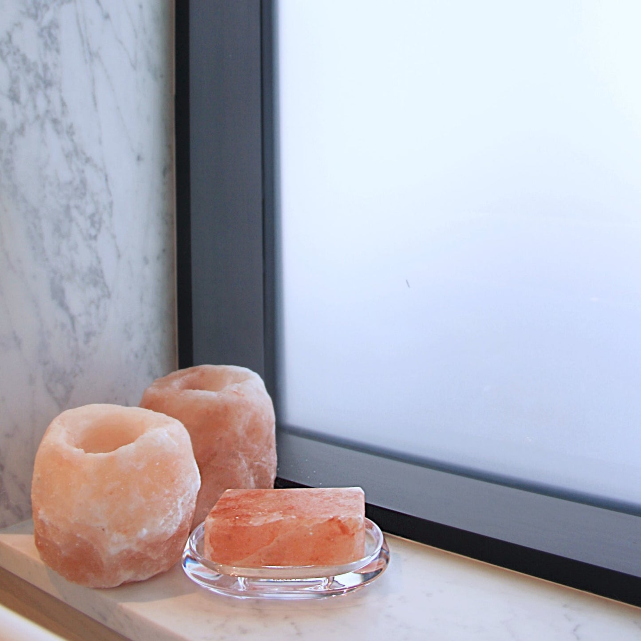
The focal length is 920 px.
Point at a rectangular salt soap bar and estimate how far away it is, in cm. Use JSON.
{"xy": [286, 527], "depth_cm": 54.3}
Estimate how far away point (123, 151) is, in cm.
72.7
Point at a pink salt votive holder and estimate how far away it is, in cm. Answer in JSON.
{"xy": [113, 494], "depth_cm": 53.5}
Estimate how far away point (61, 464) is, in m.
0.545
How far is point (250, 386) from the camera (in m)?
0.644
